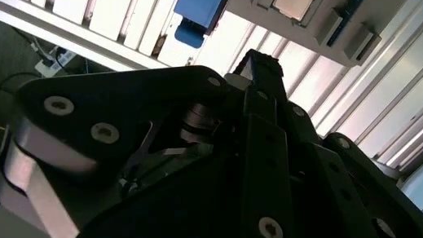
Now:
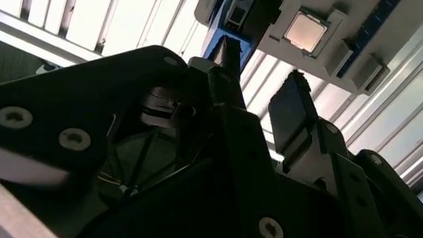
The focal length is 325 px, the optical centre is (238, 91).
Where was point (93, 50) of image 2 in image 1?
[80, 24]
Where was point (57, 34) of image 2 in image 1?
[43, 7]
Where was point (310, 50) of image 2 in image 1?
[299, 18]
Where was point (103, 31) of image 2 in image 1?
[89, 5]
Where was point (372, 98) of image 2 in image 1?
[365, 71]
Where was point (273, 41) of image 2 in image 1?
[261, 10]
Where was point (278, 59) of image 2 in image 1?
[268, 30]
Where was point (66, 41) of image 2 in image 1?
[53, 15]
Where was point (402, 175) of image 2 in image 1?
[398, 153]
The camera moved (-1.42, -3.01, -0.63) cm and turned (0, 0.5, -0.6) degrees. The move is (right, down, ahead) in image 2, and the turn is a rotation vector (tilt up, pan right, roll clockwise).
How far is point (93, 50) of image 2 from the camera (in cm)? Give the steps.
Match in image 1: (80, 24)
Lens distortion: small
Without the rotation = (80, 24) rotated by (0, -0.5, 0.6) degrees = (77, 22)
Disparity in y = 22 - 50 = -28 px
Pixels from centre = 22 - 91 = -69 px
Depth = (focal length * move down - pixels from centre * move ahead) / disparity = (325 * (-3.01) - (-69) * (-0.63)) / (-28) = (-978.25 - 43.47) / (-28) = -1021.72 / (-28) = 36.5 cm
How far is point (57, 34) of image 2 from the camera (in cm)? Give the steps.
Match in image 1: (43, 7)
Lens distortion: small
Without the rotation = (43, 7) rotated by (0, -0.5, 0.6) degrees = (40, 4)
Disparity in y = 4 - 34 = -30 px
Pixels from centre = 4 - 91 = -87 px
Depth = (focal length * move down - pixels from centre * move ahead) / disparity = (325 * (-3.01) - (-87) * (-0.63)) / (-30) = (-978.25 - 54.81) / (-30) = -1033.06 / (-30) = 34.4 cm
